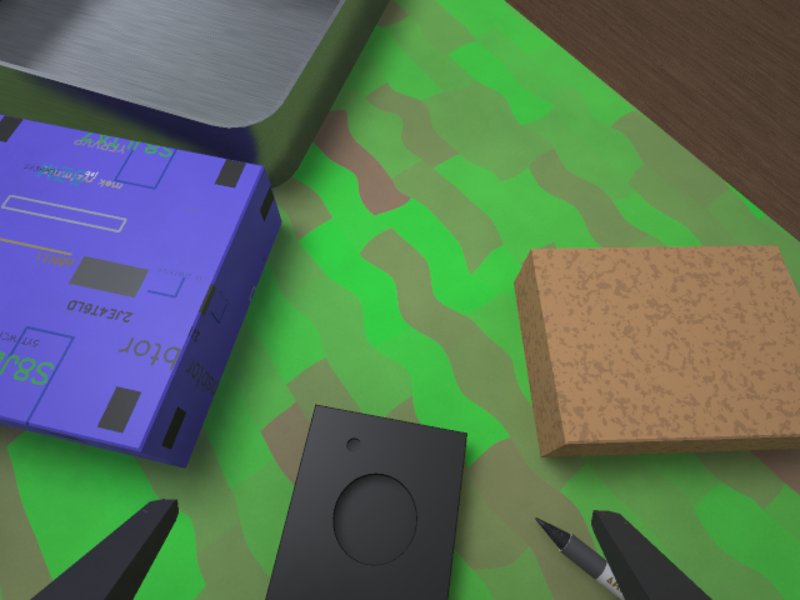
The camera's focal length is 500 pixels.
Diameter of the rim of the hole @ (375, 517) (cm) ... 2.9 cm
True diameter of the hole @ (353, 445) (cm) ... 0.5 cm
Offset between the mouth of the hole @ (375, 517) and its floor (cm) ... 0.5 cm
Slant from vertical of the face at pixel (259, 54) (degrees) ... 90 degrees
